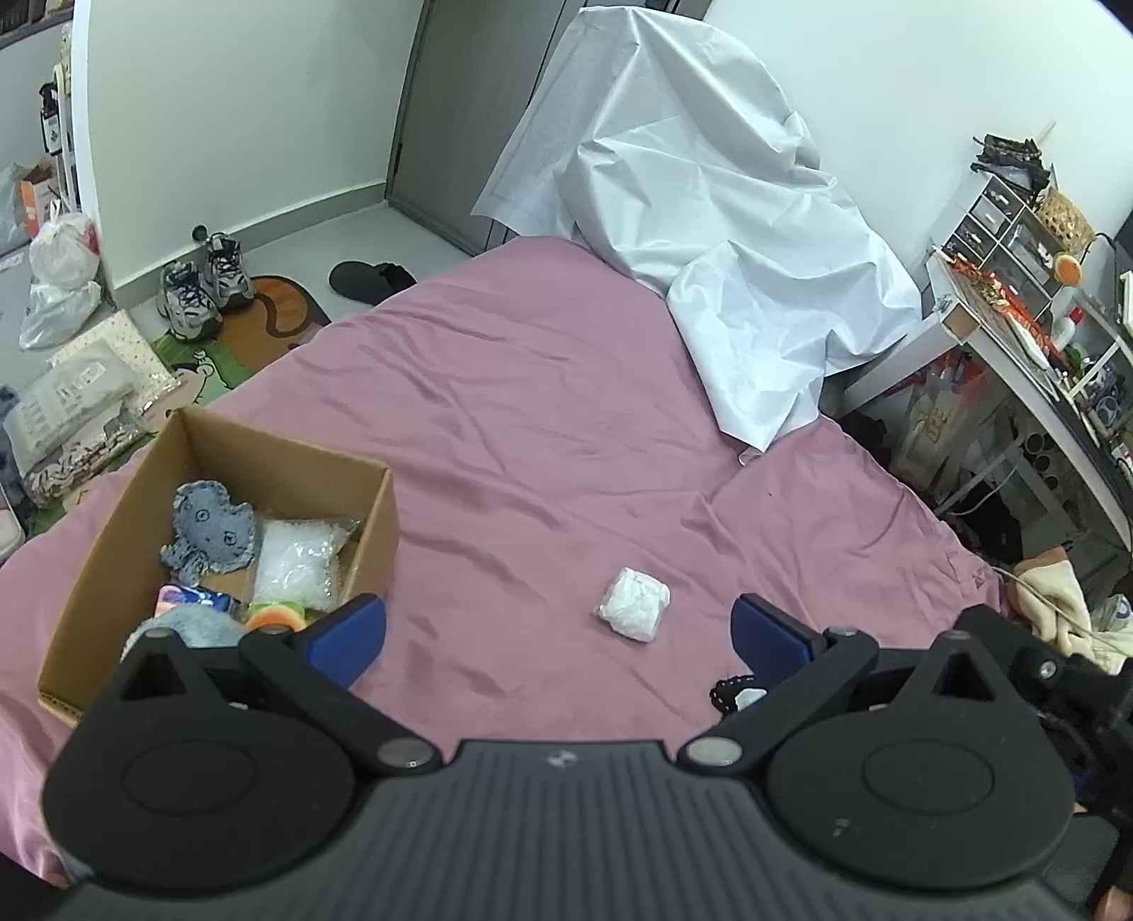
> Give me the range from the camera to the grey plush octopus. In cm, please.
28.2 centimetres
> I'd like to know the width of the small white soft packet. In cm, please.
4.3 centimetres
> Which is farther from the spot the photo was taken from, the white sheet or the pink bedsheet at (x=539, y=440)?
The white sheet
